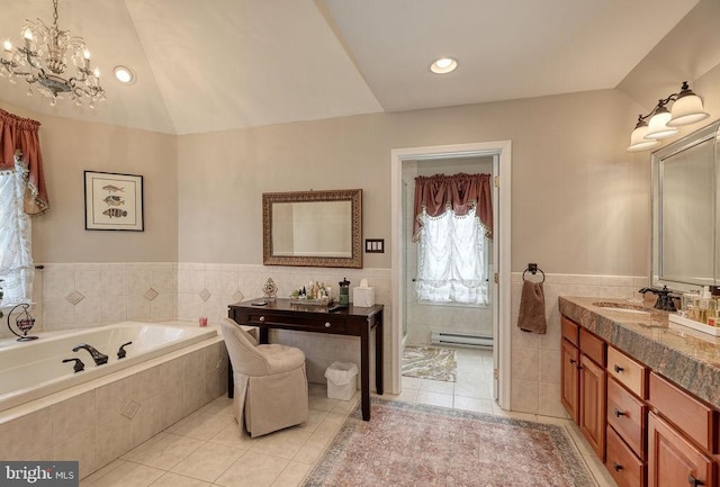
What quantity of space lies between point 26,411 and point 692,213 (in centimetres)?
370

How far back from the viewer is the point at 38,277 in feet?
9.07

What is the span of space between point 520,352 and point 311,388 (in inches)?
71.0

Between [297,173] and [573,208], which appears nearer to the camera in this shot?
[573,208]

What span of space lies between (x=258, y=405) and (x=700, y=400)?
2.18 meters

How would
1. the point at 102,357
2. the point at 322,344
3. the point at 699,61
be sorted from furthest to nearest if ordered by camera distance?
the point at 322,344 → the point at 102,357 → the point at 699,61

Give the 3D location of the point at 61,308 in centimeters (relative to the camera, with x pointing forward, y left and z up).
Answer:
(287, 270, -59)

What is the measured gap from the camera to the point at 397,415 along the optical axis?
2.45m

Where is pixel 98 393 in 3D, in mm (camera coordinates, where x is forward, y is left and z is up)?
(1857, 1530, -875)

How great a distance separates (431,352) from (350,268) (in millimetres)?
1795

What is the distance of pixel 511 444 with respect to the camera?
2.10 metres

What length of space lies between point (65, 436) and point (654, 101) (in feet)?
13.3

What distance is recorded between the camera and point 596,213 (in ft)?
7.67

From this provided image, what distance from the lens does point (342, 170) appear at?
289 centimetres

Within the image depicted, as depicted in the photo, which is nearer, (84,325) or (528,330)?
(528,330)

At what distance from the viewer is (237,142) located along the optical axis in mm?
3209

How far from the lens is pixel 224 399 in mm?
2666

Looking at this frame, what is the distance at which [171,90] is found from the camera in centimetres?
305

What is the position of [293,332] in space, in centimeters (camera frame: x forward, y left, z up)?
(304, 64, -85)

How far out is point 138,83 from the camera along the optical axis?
116 inches

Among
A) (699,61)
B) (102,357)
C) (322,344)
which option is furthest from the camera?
(322,344)

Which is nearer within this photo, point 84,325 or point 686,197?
point 686,197

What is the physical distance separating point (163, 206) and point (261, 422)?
2486 millimetres
